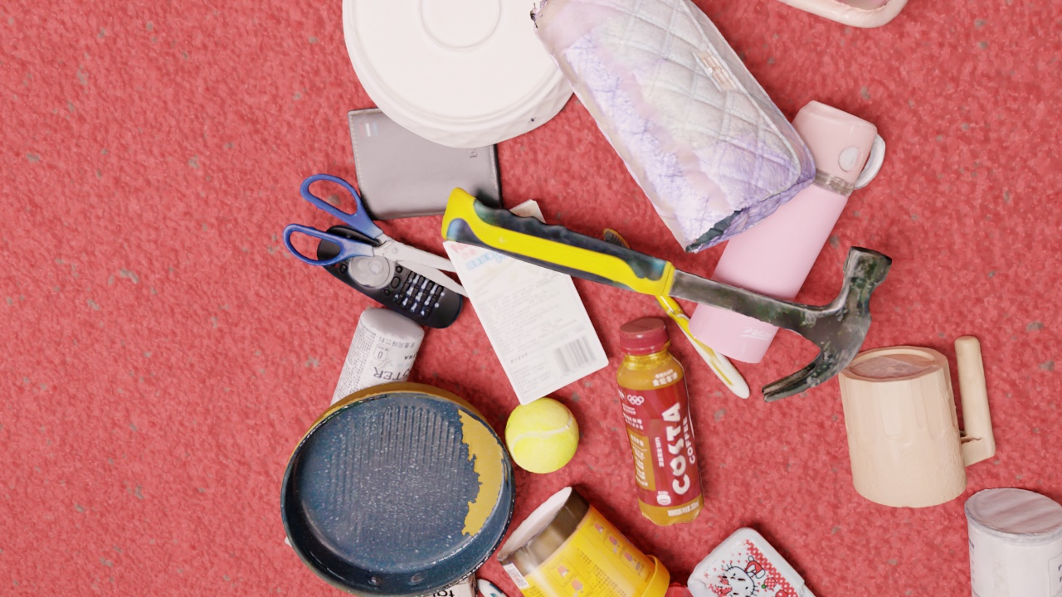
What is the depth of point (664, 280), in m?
0.558
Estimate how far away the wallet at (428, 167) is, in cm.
64.2
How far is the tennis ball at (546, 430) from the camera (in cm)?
66.9
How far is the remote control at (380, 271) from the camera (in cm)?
67.1
